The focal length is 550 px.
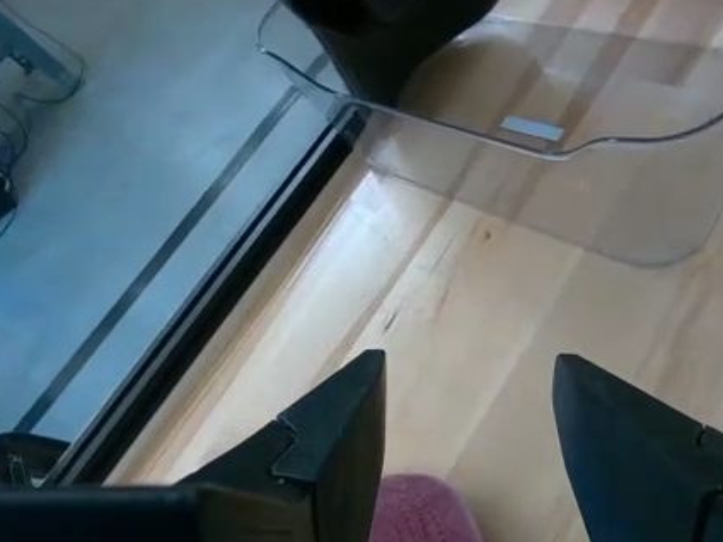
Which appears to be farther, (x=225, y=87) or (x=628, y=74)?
(x=225, y=87)

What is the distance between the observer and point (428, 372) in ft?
0.941

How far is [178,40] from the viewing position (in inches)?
96.67

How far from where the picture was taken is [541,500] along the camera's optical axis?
231 mm

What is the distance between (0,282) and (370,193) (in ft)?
7.316

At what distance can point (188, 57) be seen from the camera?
234.2cm

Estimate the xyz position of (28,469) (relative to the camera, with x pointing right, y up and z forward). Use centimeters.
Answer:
(-20.2, -12.2, 36.1)

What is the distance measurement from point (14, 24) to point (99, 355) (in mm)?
1659

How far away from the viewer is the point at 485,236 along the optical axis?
311mm

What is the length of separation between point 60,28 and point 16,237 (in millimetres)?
1361

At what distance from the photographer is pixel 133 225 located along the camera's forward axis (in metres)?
1.960

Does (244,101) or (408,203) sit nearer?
(408,203)

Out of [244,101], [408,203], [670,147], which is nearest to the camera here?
[670,147]

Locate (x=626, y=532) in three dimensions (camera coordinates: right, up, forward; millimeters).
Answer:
(36, -36, 71)

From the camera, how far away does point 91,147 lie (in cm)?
233.7

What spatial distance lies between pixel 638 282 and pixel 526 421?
3.47 inches

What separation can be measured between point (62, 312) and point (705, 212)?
6.628 ft

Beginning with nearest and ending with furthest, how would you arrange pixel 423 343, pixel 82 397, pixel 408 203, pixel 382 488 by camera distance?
1. pixel 382 488
2. pixel 423 343
3. pixel 408 203
4. pixel 82 397

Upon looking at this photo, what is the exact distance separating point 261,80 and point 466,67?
1.778 meters

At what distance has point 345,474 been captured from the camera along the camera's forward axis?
0.074m

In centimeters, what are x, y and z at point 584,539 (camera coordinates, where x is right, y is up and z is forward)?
(9.3, -11.2, 21.6)

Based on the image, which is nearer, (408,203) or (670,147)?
(670,147)

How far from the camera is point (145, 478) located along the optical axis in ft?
1.122
